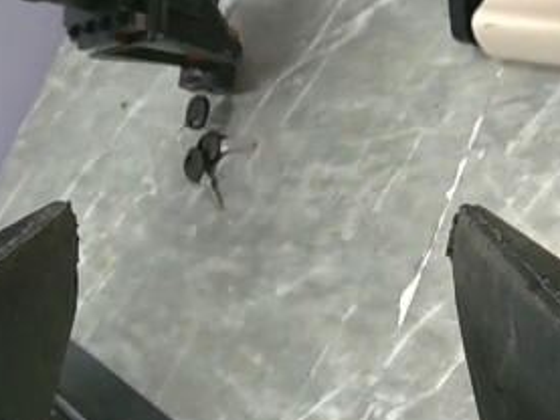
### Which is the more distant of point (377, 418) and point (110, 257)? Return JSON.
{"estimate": "point (110, 257)"}

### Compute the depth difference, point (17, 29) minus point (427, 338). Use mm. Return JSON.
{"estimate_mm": 400}

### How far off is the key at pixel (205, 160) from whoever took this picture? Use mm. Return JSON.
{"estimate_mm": 533}

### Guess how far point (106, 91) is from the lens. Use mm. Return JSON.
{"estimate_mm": 672}

